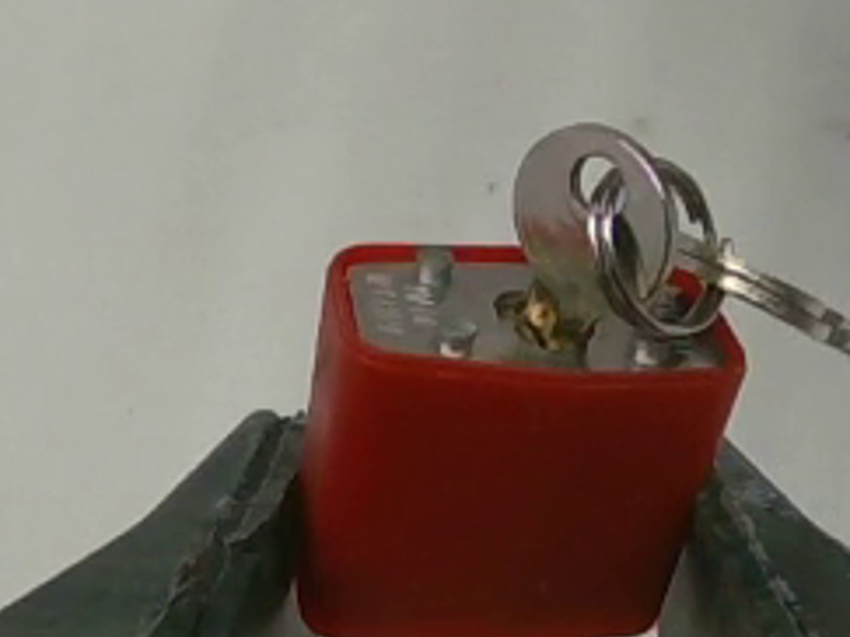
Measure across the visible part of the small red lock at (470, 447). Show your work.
Actual size ~ 3.3 cm
Endpoints: (307, 438), (712, 462)
Size in pixels = sqrt((712 - 307)**2 + (462 - 438)**2) = 406 px
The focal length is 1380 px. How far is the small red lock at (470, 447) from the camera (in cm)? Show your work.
Distance from the camera = focal length * actual size / size in pixels = 1380 * 3.3 / 406 = 11.2 cm
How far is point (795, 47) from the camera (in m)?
0.298
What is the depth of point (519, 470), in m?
0.110
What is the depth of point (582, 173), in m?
0.110
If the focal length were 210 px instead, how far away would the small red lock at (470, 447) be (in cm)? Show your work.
Distance from the camera = focal length * actual size / size in pixels = 210 * 3.3 / 406 = 1.7 cm
